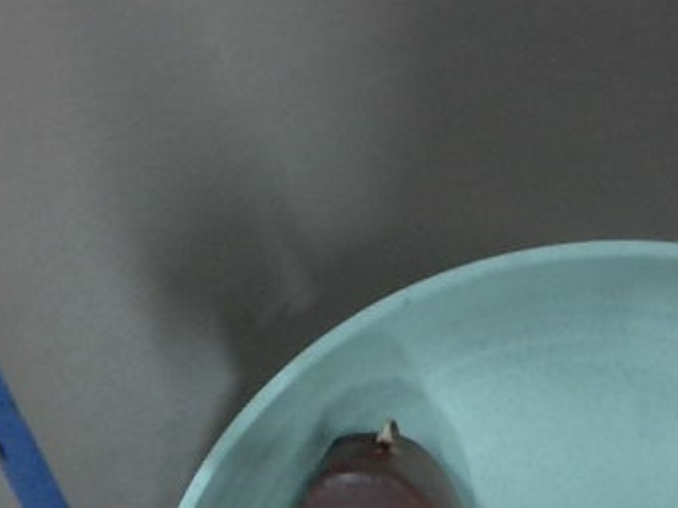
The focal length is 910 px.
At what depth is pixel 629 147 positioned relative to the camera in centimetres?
20.0

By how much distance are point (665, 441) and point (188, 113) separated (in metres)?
0.130

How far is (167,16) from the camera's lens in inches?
7.93

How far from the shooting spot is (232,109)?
20.4cm

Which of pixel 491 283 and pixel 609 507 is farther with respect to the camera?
pixel 609 507

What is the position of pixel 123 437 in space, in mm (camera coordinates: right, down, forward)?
(-51, 43, 216)

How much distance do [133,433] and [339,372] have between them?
0.181ft

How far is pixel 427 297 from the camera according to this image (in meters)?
0.184

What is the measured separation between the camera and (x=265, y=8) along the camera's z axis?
0.656ft

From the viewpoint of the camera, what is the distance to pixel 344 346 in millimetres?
187

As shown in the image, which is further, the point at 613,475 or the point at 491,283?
the point at 613,475

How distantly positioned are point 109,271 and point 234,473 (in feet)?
0.179

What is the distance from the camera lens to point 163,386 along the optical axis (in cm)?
21.3

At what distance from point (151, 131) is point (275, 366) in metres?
0.060

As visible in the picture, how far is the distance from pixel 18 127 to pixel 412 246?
9.2 cm

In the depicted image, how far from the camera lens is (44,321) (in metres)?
0.213

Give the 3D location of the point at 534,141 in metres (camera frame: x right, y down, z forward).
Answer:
(0.043, -0.025, 0.201)

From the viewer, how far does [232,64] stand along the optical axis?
202 mm

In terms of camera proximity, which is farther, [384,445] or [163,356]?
[163,356]

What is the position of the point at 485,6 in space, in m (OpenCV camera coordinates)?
(0.032, -0.054, 0.198)

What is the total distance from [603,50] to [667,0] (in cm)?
1.7
